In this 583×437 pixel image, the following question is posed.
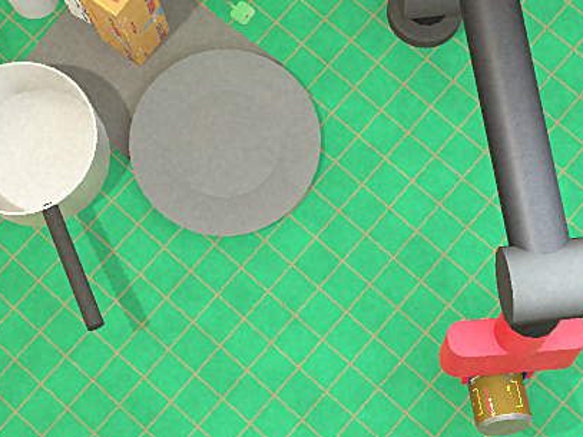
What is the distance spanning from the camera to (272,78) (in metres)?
1.520

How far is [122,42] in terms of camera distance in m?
1.457

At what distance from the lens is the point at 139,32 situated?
144.3cm

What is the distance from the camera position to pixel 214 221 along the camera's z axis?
1489 mm

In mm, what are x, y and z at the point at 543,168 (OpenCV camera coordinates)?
(251, -50, 1104)

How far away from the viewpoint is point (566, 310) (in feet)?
3.588

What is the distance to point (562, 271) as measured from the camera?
1.083 metres

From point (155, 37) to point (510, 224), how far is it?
24.57 inches

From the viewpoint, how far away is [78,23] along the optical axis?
1.549 m

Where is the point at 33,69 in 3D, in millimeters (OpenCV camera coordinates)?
(-337, -195, 1442)

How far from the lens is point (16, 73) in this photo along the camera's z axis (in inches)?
57.31

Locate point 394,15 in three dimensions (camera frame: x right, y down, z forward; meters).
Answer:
(0.141, -0.278, 1.509)

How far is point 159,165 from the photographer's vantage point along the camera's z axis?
1.505 m
